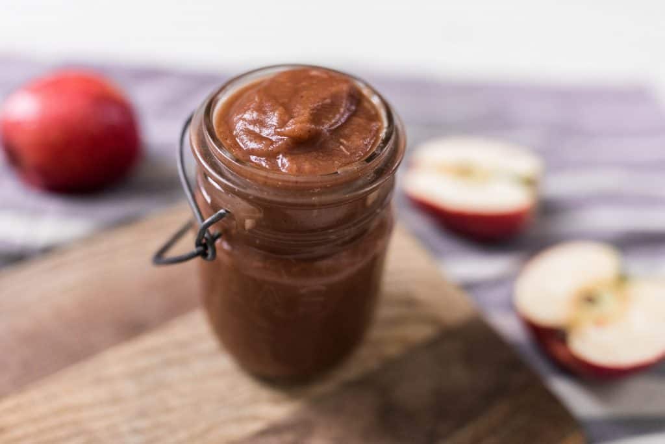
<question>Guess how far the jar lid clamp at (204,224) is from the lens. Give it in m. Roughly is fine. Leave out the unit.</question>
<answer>0.39</answer>
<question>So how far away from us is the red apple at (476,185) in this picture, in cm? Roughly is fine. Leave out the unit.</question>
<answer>56</answer>
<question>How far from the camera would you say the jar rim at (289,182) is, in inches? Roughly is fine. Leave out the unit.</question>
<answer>15</answer>
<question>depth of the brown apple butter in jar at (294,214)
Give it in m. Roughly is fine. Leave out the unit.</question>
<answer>0.38</answer>
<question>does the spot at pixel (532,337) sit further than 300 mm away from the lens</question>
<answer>yes</answer>
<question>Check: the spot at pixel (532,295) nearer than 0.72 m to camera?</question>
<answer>yes</answer>
